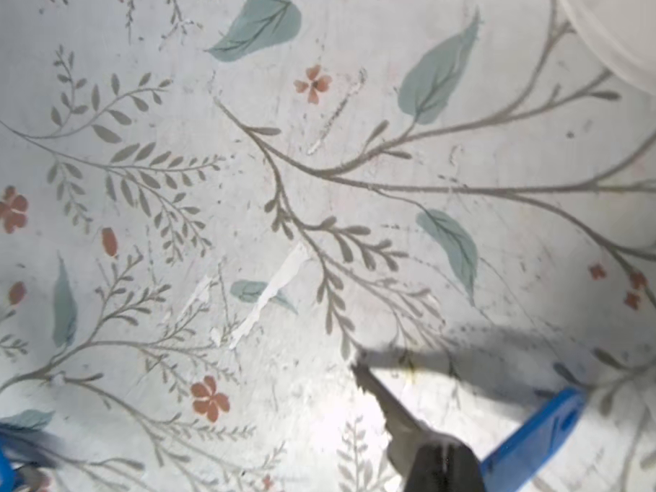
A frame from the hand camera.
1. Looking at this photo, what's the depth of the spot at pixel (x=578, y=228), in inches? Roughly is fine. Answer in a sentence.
The depth of the spot at pixel (x=578, y=228) is 5 in.
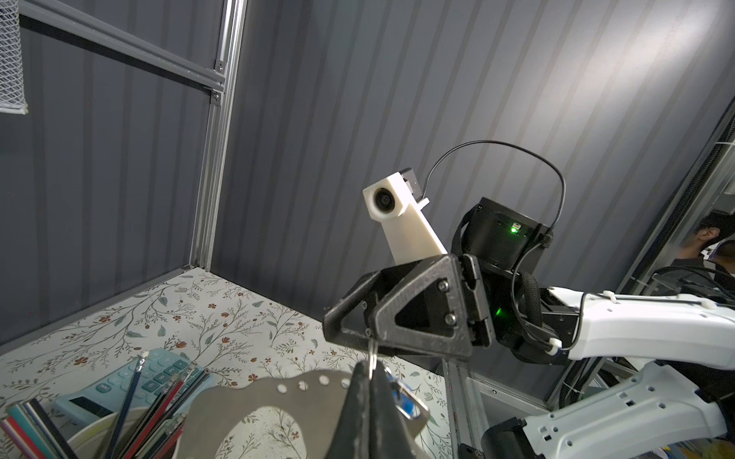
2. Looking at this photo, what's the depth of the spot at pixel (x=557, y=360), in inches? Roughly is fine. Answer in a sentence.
The depth of the spot at pixel (x=557, y=360) is 10 in.
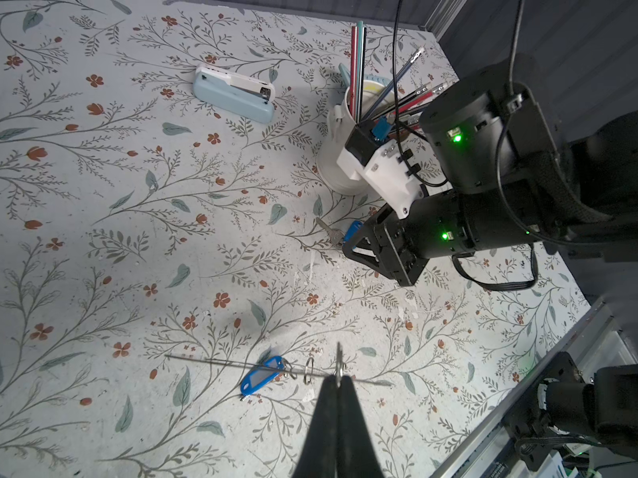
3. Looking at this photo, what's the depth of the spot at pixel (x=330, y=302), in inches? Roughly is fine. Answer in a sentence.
The depth of the spot at pixel (x=330, y=302) is 14 in.
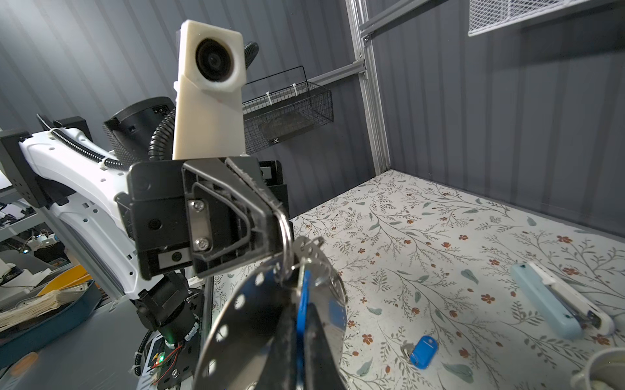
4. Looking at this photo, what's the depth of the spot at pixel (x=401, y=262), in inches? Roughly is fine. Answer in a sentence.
The depth of the spot at pixel (x=401, y=262) is 18 in.
